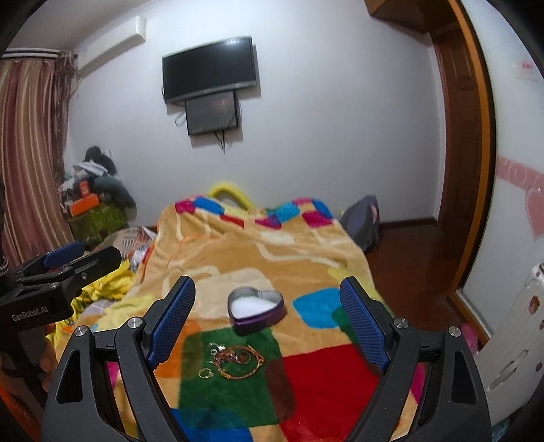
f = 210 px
Work out which of point (x=206, y=309) and the patchwork blanket at (x=306, y=384) is closer to the camera. Answer in a sentence.
Answer:
Point (x=206, y=309) and the patchwork blanket at (x=306, y=384) differ in depth, and the closer of them is the patchwork blanket at (x=306, y=384).
How far is it from the dark television at (x=209, y=70) over to the patchwork blanket at (x=306, y=384)? Roughly is fine. Answer in a sentence.
Answer:
Measured point to point, the dark television at (x=209, y=70) and the patchwork blanket at (x=306, y=384) are 1.7 meters apart.
Please tell me the depth of the dark television at (x=209, y=70) as seen from the camera. Roughly is fine. Answer in a sentence.
Answer:
The camera is separated from the dark television at (x=209, y=70) by 1.2 meters.
What distance is point (x=305, y=112) from the camera at? Roughly is fine. Answer in a sentence.
Answer:
The distance from the camera to point (x=305, y=112) comes out to 1.4 meters.
Which is closest to the camera between the smaller screen at (x=211, y=112) and the heart-shaped tin at (x=256, y=310)? Answer in a sentence.
Answer:
Of the smaller screen at (x=211, y=112) and the heart-shaped tin at (x=256, y=310), the one in front from the camera's view is the heart-shaped tin.
Work out how far point (x=403, y=196) is from the camera's viewpoint. Roughly is fine. Answer in a sentence.
Answer:
The camera sees point (x=403, y=196) at a depth of 1.6 meters.
